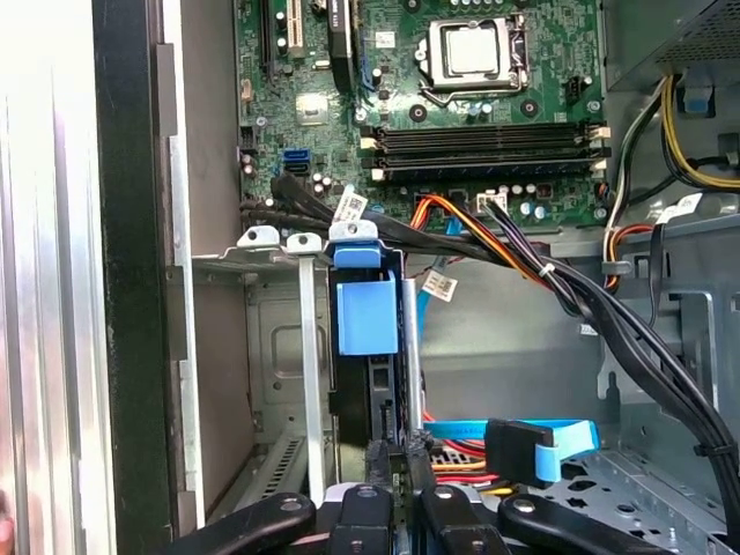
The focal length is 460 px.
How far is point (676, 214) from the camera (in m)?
0.236
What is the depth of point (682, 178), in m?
0.279
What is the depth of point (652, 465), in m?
0.273
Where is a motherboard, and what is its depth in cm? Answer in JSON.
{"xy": [397, 101], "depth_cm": 30.7}
